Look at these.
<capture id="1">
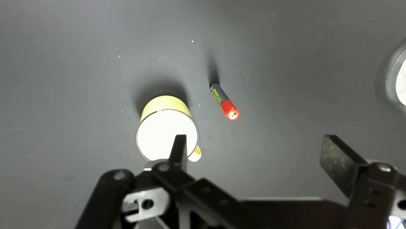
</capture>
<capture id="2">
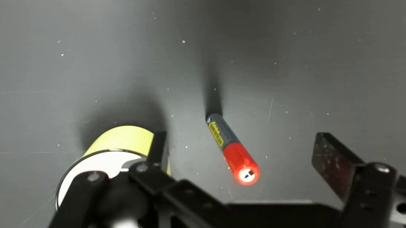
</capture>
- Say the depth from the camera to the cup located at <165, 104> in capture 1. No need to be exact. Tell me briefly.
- Close to 0.39 metres.
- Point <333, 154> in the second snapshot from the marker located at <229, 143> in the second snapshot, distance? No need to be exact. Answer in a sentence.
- The distance is about 0.09 metres.
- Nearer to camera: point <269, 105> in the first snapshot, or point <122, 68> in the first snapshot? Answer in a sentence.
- Point <122, 68> in the first snapshot is nearer the lens.
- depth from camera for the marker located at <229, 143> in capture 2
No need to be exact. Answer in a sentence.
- It's roughly 0.21 metres from the lens.
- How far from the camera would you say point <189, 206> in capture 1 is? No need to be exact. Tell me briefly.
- About 0.09 metres from the camera.
